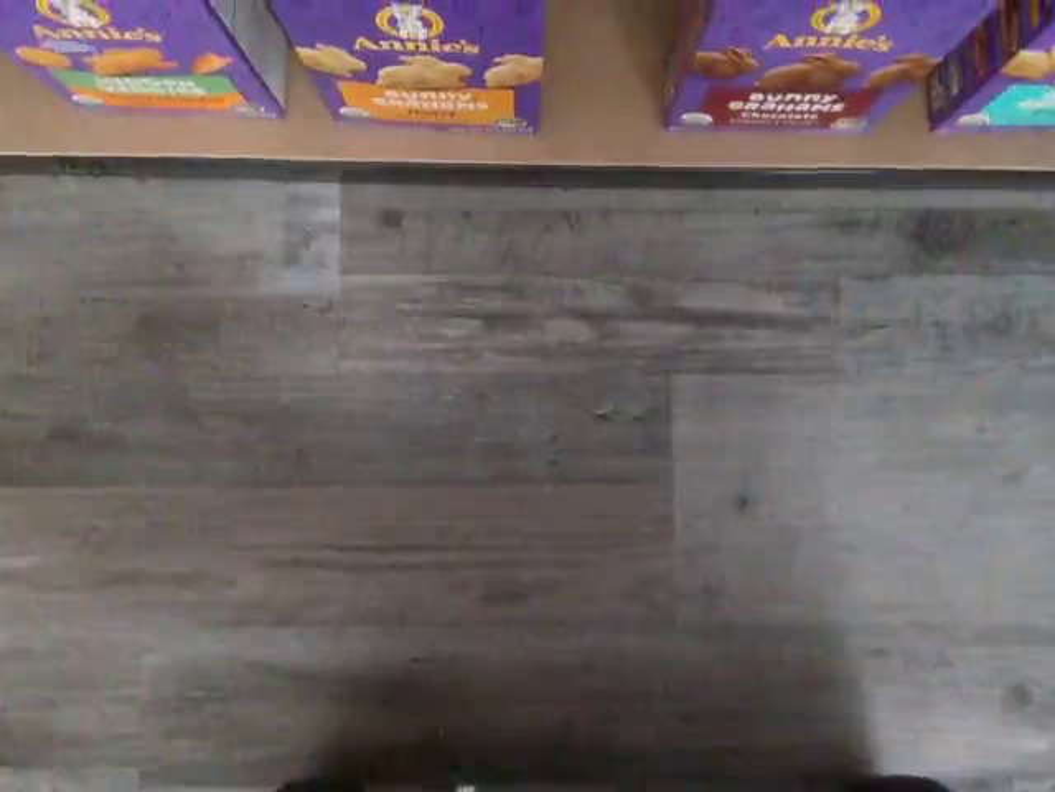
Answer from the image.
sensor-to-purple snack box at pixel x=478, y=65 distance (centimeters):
56
